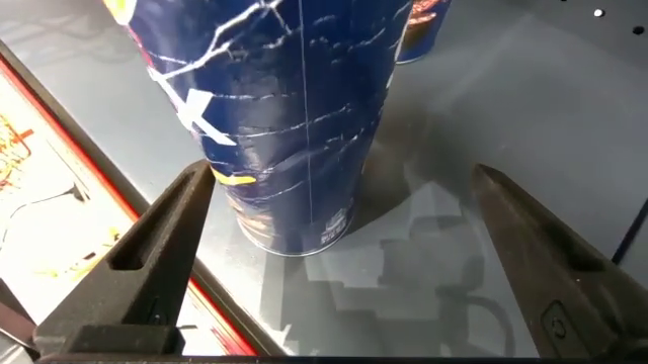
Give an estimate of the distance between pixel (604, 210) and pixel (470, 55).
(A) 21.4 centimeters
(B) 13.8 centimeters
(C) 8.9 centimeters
(B) 13.8 centimeters

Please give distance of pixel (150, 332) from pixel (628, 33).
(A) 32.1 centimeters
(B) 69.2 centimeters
(A) 32.1 centimeters

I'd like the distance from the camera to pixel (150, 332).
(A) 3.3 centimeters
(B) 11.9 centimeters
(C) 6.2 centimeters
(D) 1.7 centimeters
(C) 6.2 centimeters

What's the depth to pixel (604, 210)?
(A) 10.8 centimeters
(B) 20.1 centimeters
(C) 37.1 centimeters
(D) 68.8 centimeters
(B) 20.1 centimeters

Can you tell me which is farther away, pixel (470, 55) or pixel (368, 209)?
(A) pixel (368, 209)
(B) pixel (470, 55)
(B) pixel (470, 55)

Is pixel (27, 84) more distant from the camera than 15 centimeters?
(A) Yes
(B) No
(A) Yes

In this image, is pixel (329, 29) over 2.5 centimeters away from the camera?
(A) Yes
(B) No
(A) Yes

